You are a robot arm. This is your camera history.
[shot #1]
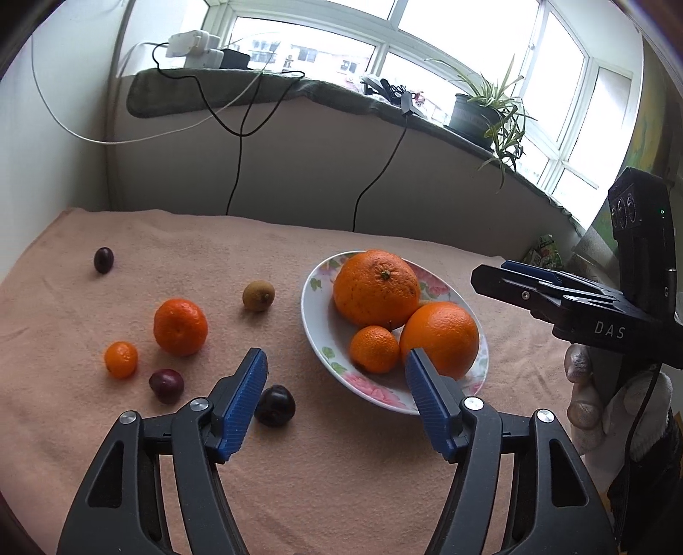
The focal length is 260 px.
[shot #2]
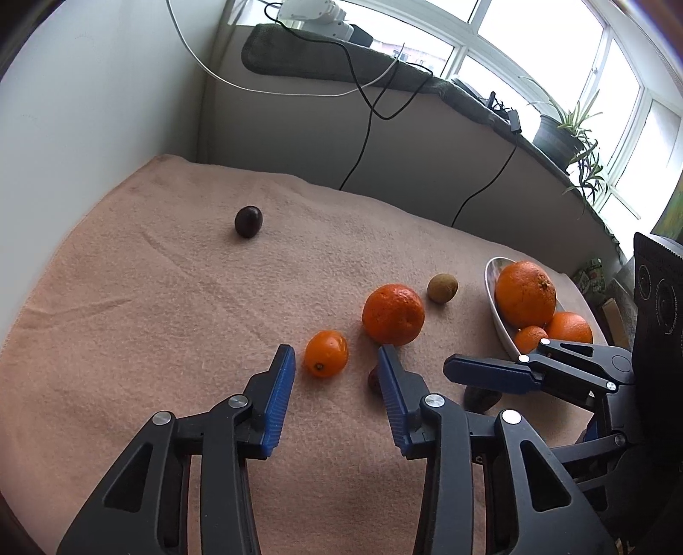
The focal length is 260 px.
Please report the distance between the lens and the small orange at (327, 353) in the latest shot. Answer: Maybe 13.3 cm.
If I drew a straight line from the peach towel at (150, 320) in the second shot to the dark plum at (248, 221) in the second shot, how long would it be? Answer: About 10.4 cm apart.
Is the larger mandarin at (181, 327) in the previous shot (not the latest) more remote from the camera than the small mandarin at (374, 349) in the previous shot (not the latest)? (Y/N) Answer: N
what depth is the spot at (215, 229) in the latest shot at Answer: It's about 19.1 cm away.
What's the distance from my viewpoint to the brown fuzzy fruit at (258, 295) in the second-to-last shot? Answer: It's roughly 20.4 cm from the lens.
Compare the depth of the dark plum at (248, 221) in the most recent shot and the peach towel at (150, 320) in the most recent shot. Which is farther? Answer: I think the dark plum.
